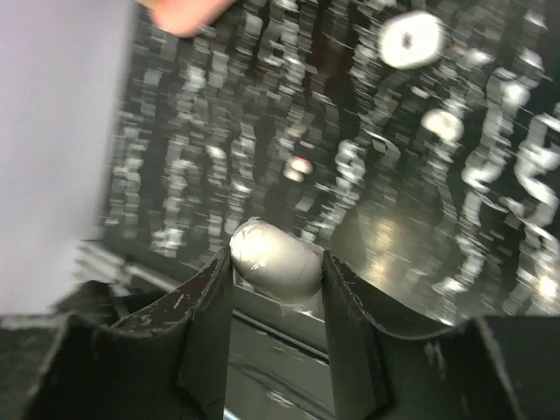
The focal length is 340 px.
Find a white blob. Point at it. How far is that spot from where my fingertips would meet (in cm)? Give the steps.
Where the fingertips would meet: pixel (279, 258), depth ≈ 14.9 cm
White blob: pixel (276, 262), depth ≈ 12.7 cm
Ahead = object depth − fingertip depth = 12.7 − 14.9 = -2.2 cm
Right of the fingertips ≈ -0.1 cm
Down from the fingertips ≈ -0.1 cm
Straight-line distance = √(ahead² + right² + down²) = √((-2.2)² + (-0.1)² + (-0.1)²) = 2.2 cm
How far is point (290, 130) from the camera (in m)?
0.433
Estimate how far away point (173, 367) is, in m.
0.072
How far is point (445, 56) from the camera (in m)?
0.329
